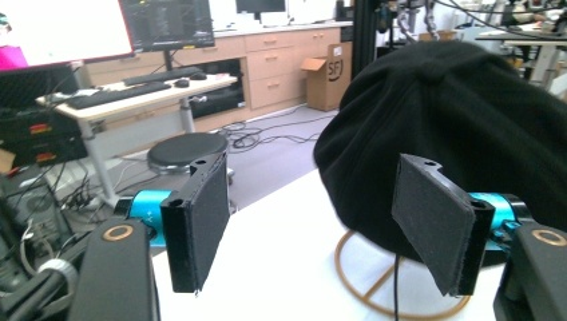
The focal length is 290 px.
<question>Along the optical axis, what's the offset from pixel x=66, y=71 to pixel x=348, y=51?
a) 1.61 m
b) 0.95 m</question>
<answer>a)</answer>
